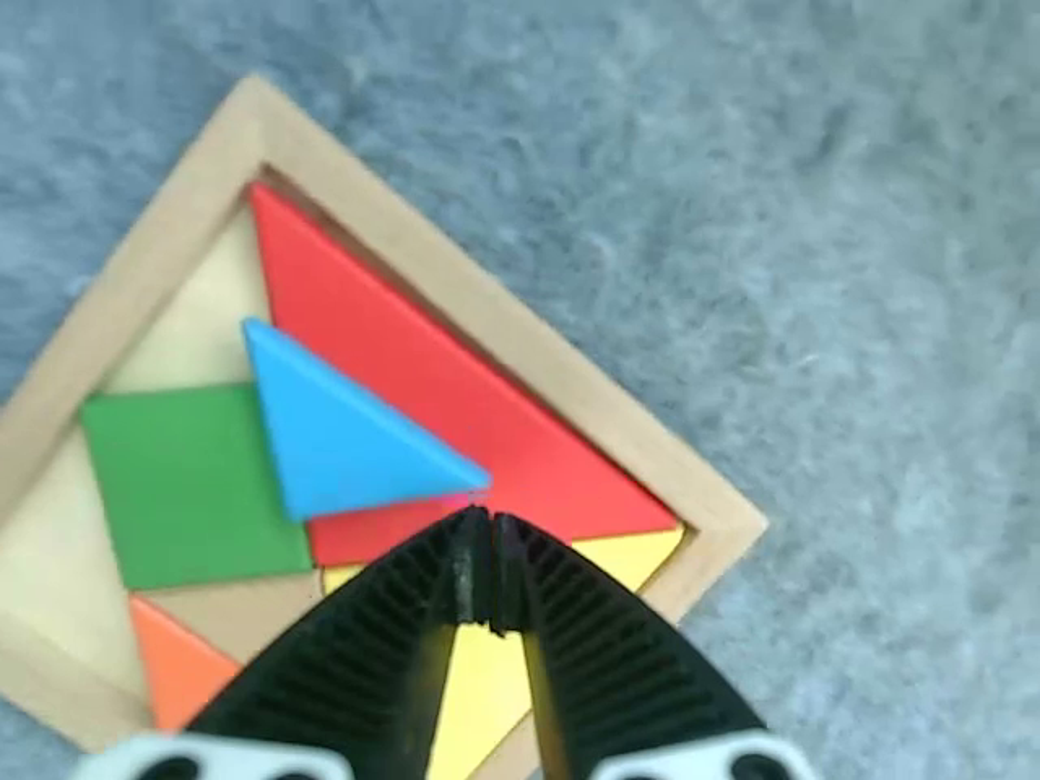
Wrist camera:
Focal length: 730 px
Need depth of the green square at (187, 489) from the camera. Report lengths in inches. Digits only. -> 5.1
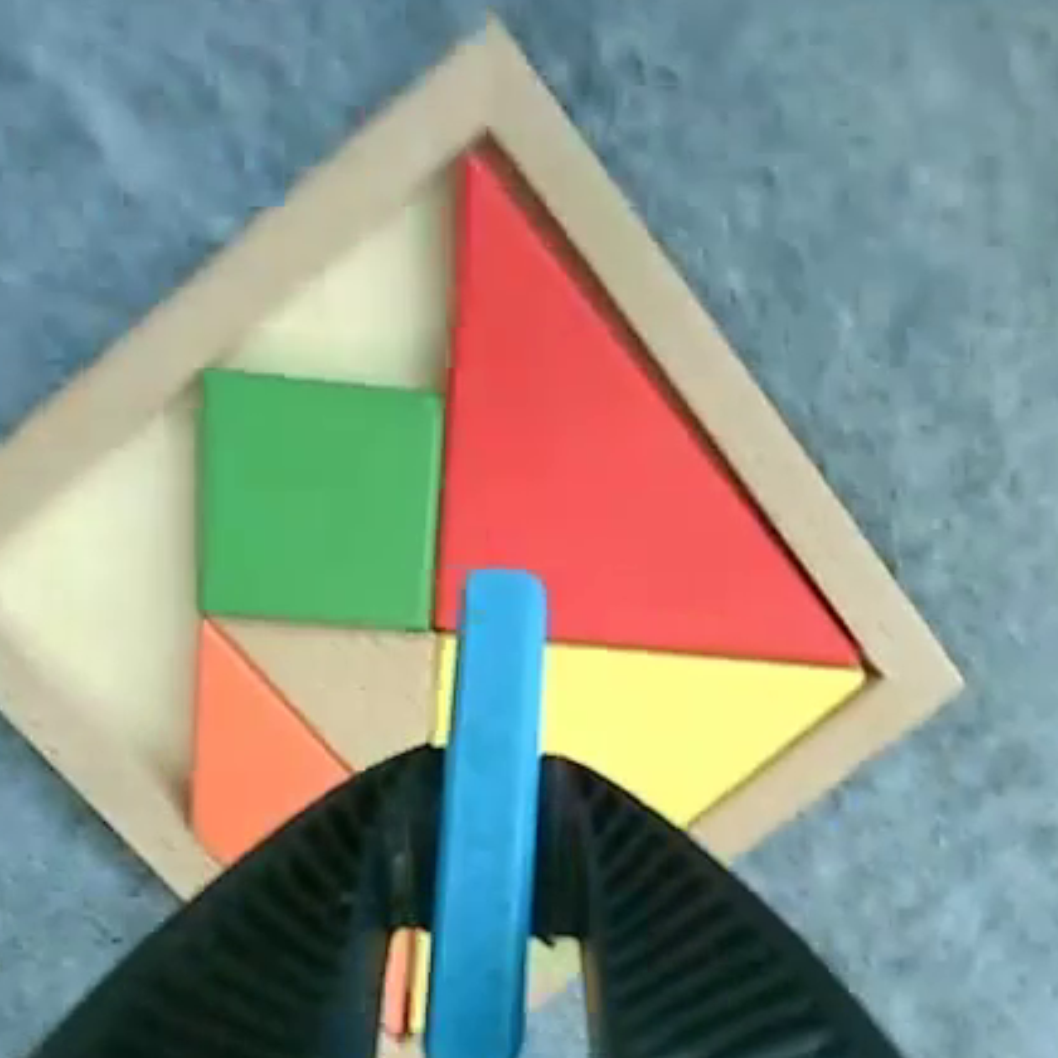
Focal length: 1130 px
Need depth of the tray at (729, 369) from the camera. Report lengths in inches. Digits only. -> 6.7
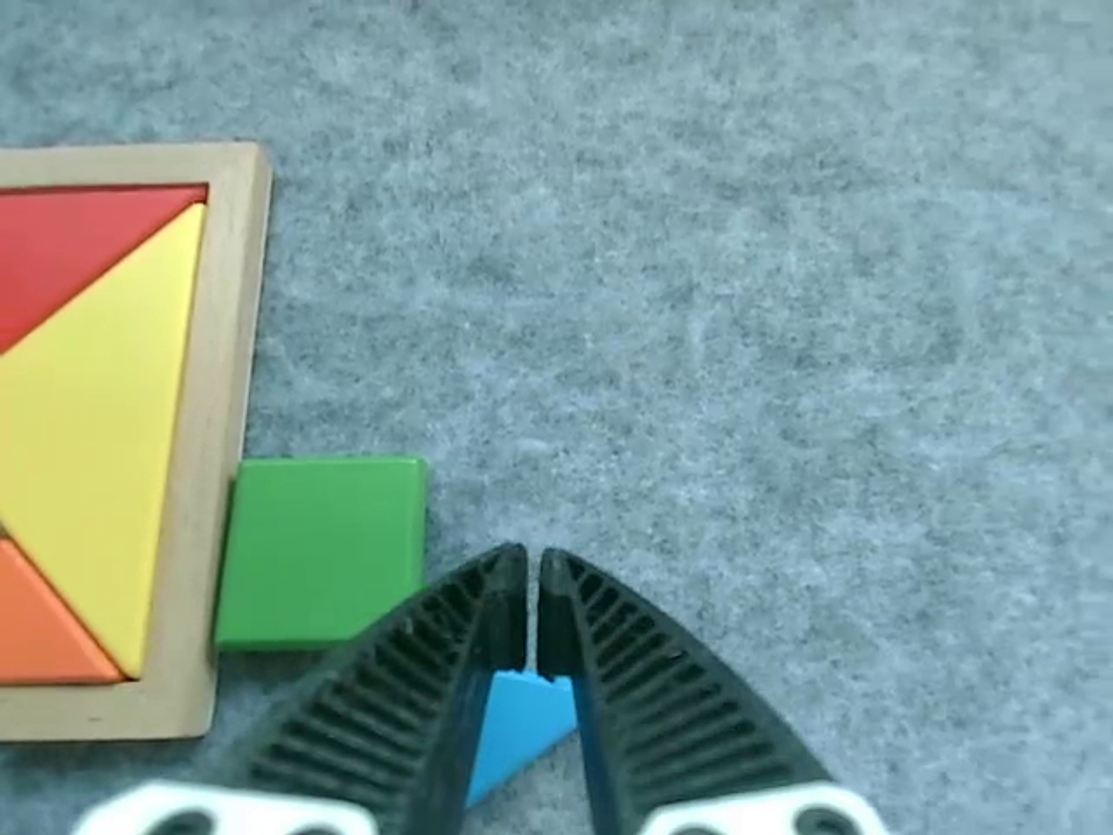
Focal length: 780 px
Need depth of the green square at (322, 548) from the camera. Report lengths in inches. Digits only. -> 5.7
